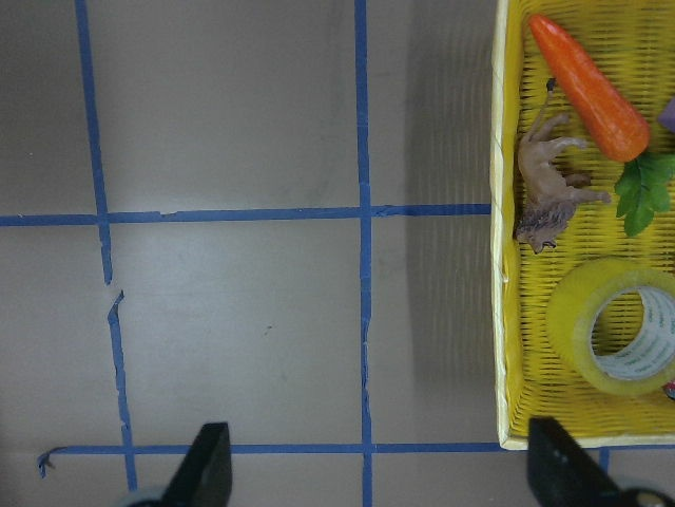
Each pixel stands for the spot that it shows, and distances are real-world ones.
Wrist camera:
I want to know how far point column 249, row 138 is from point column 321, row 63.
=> 9.1 centimetres
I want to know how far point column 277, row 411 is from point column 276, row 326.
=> 8.8 centimetres
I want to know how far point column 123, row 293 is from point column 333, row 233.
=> 21.1 centimetres
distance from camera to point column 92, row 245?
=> 46.4 centimetres
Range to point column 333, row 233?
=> 45.4 centimetres
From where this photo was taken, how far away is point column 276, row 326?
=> 47.3 centimetres
